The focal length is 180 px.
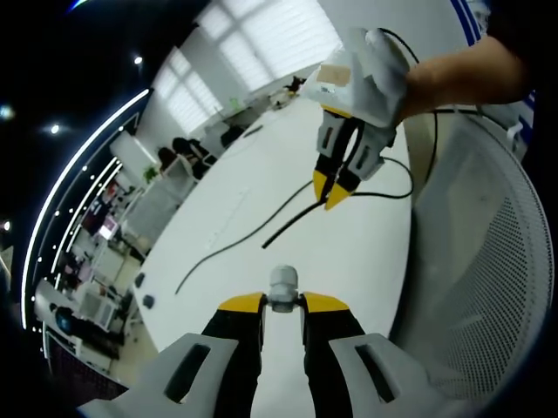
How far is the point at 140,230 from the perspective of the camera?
1051 millimetres

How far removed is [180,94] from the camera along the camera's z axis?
2.582m

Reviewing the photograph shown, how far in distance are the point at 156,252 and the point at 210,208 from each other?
0.440 metres

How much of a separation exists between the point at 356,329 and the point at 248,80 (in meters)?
2.812

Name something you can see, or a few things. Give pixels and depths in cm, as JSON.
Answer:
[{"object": "gland", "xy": [282, 286], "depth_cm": 11.0}]

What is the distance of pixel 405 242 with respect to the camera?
0.292 metres

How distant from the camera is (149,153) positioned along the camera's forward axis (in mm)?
4480

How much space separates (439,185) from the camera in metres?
0.221

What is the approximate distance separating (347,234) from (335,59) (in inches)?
13.46

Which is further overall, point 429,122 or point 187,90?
point 187,90

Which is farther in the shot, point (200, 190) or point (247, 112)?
point (247, 112)

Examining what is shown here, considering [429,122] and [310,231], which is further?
[429,122]

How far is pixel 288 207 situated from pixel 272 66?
2263 mm

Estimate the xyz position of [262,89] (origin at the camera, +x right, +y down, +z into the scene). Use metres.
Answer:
(-0.260, -1.678, 2.162)

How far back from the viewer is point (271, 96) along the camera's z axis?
134.7cm

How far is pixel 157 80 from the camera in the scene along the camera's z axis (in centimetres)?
237.5

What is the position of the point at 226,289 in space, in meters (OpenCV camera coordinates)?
(-0.145, 0.209, 0.437)

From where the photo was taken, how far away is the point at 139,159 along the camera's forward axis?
3802 millimetres
